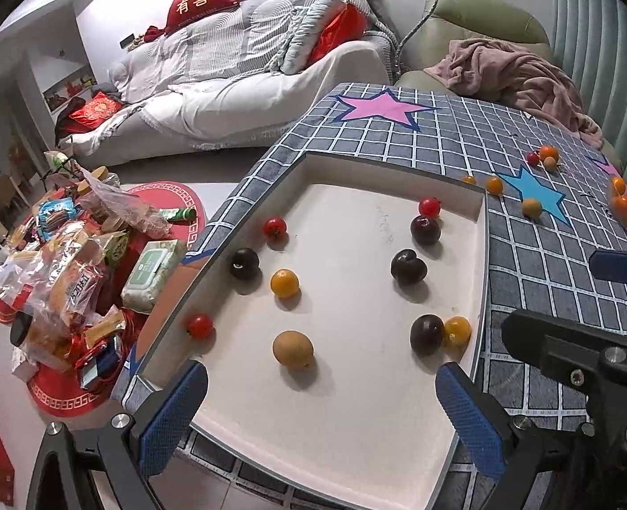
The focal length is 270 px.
Tell me if the point at column 150, row 325 is farther away than the point at column 144, row 420. Yes or no? yes
Tell me if the point at column 262, row 100 is farther away than the point at column 242, row 73. Yes or no? no
Tell me if the point at column 540, row 222 is farther away than the point at column 305, row 59. Yes or no? no
Length of the straight line joining the point at column 225, row 284 and the point at column 144, row 420? Use centimetres. about 17.3 cm
Depth estimate for the point at column 225, row 284, please. Use centimetres. about 23.0 cm
How far from the point at column 150, row 325 is the point at column 305, row 59? Use centimetres. about 120.9 cm
